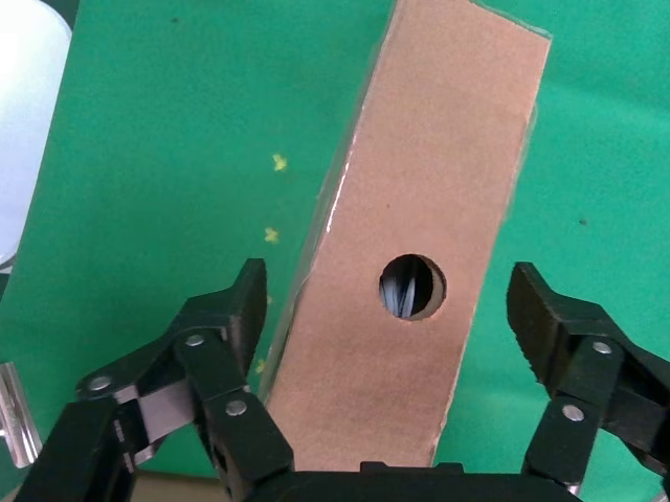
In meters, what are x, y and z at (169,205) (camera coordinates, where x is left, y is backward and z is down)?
(0.133, -0.376, -0.037)

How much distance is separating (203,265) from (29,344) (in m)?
0.145

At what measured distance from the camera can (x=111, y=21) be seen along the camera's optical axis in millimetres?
382

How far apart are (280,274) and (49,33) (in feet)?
0.967

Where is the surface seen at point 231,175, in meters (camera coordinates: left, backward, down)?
(0.083, -0.378, -0.062)

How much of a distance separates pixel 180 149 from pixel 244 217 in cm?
7.5

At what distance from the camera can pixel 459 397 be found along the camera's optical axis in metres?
0.370

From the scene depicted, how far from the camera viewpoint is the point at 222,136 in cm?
37.9

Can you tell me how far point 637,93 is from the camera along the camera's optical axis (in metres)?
0.395

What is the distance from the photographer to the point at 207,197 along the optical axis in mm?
377

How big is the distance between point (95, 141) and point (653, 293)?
1.599 ft

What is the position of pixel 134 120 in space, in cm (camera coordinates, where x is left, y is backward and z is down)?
(16.1, -37.7, -10.5)

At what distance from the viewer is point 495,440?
0.369m

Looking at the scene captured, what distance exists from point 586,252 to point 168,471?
382 mm

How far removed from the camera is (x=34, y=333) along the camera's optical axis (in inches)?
14.42

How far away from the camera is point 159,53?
0.381 m

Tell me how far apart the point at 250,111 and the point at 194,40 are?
75 mm

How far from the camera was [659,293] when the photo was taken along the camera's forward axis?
1.258 ft
